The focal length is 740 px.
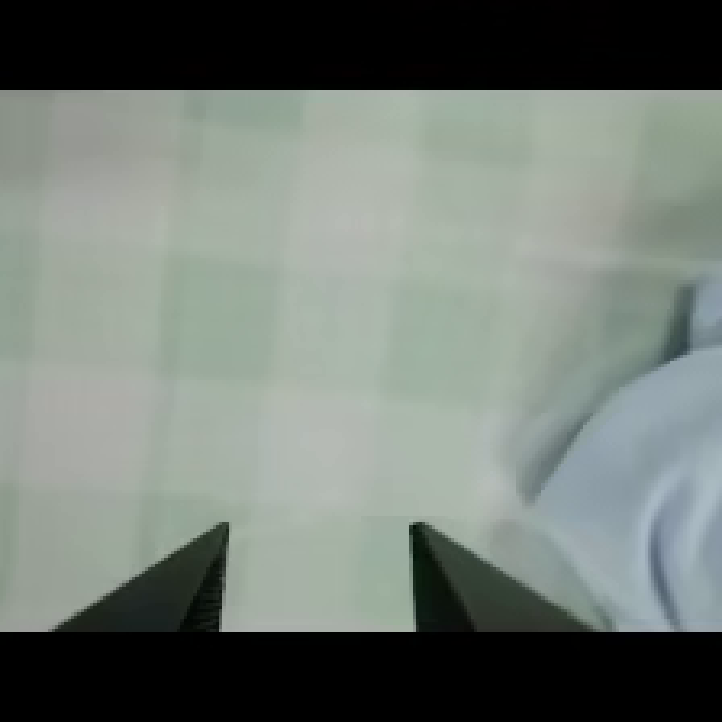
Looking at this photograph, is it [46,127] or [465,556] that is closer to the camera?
[465,556]

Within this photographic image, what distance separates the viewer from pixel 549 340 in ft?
0.937

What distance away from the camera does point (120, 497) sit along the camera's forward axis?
27.0cm

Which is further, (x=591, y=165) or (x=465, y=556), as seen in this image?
(x=591, y=165)

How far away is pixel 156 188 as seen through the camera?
257 mm

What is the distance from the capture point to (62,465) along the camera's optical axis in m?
0.265

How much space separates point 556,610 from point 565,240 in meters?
0.179

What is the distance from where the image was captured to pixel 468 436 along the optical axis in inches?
11.27

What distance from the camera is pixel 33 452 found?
26.3 centimetres

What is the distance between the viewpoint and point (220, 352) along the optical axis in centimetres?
26.8

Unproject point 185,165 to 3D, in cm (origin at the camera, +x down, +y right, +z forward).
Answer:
(-8.2, -4.5, 25.7)

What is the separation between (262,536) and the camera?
0.280 m

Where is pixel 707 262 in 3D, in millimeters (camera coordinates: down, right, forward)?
(-54, 154, 289)

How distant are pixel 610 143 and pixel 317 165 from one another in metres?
0.111

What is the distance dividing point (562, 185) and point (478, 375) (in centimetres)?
7.7

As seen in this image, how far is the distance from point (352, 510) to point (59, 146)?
6.57 inches

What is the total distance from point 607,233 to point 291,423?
14.1 centimetres

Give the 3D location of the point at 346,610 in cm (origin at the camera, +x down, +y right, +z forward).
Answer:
(8.2, 1.3, 28.9)

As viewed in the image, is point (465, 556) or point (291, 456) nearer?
point (465, 556)

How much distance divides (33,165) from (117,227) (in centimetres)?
3.3

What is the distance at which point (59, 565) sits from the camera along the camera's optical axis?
0.886 feet
